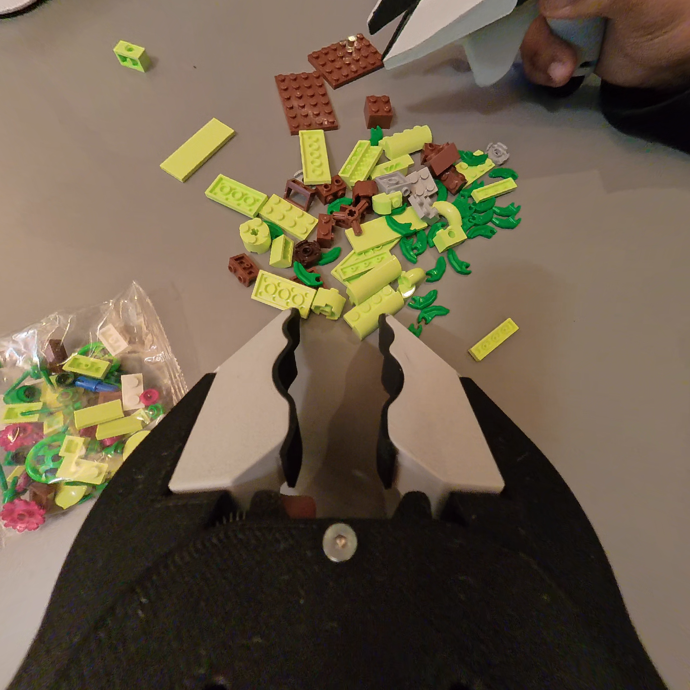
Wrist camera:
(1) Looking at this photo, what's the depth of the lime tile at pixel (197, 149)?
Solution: ~0.176 m
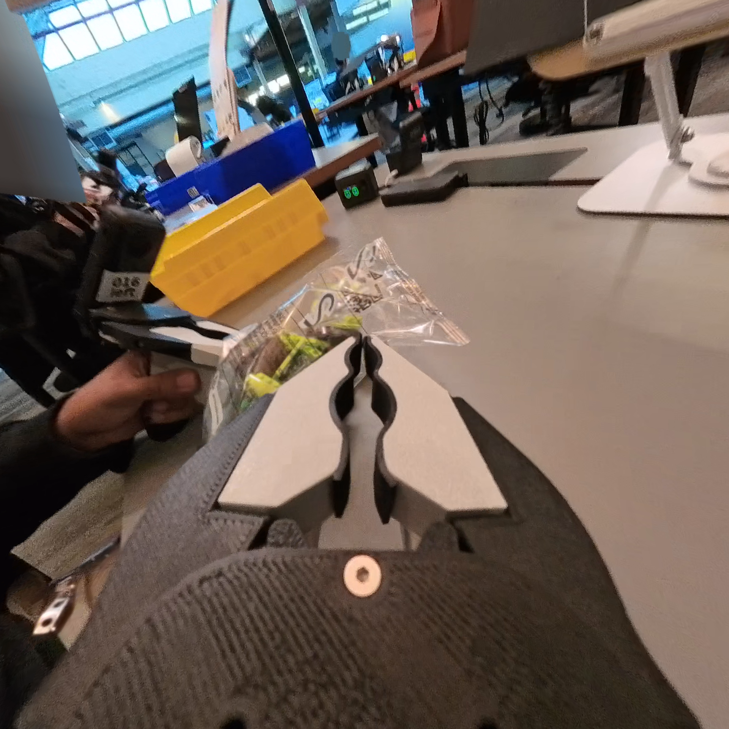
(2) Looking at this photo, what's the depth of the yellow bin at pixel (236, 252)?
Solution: ~0.471 m
